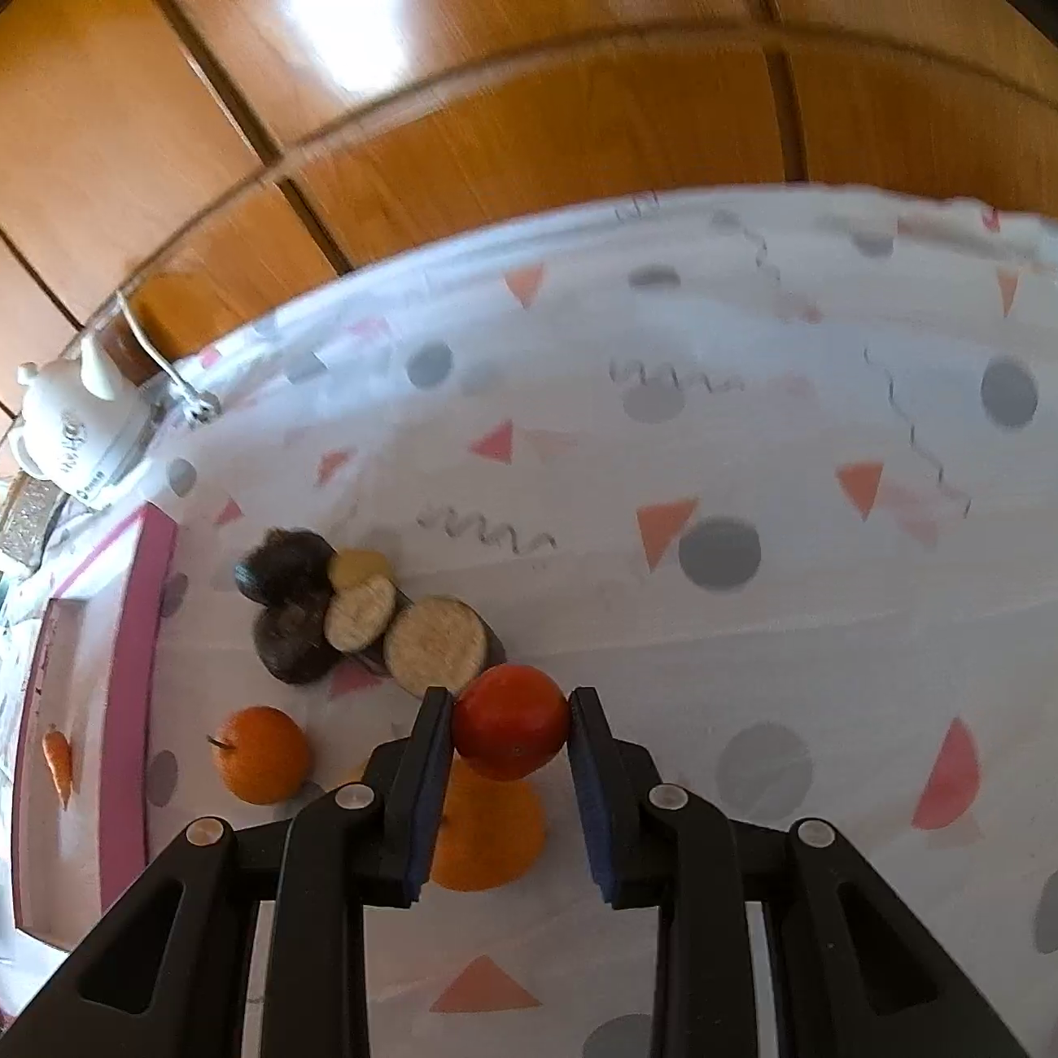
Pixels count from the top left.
- A curtain drawn across the picture starting from the left side would cover which first, the red fruit at x=513, y=714 or the orange at x=260, y=747?
- the orange
- If the orange at x=260, y=747 were shoved to the right across the picture, would it head toward the middle or the edge?
- the middle
- If pixel size alone were used to judge real size, would that method underestimate or overestimate the orange at x=260, y=747 relative to the red fruit at x=513, y=714?
- underestimate
- Suppose a sound pulse were emitted from the camera. Which would it hit later, the red fruit at x=513, y=714 or the orange at x=260, y=747?
- the orange
